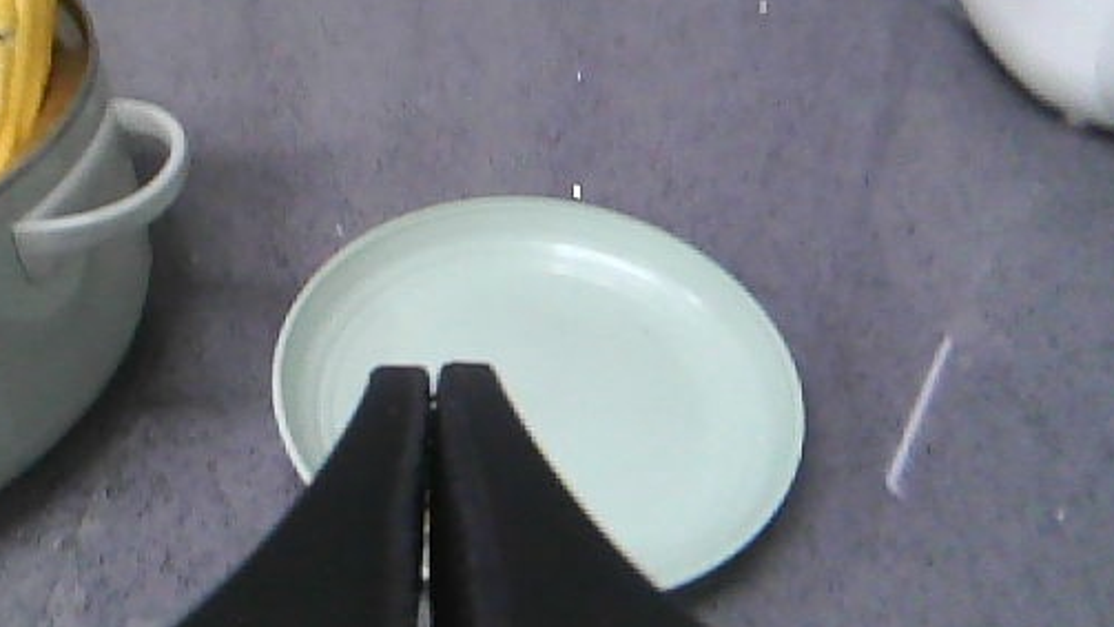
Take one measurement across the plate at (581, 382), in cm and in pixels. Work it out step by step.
True span ≈ 19.5 cm
Endpoints: (300, 297), (800, 448)
Apparent span = √((800 - 300)² + (448 - 297)²) = 522 px
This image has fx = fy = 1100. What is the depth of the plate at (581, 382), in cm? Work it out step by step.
Depth = focal length · true span / apparent span = 1100 · 19.5 / 522 = 41.1 cm
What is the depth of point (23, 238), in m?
0.331
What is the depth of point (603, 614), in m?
0.073
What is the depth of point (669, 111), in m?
0.603
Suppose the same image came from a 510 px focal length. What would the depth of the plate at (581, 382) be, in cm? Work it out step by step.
Depth = focal length · true span / apparent span = 510 · 19.5 / 522 = 19.1 cm
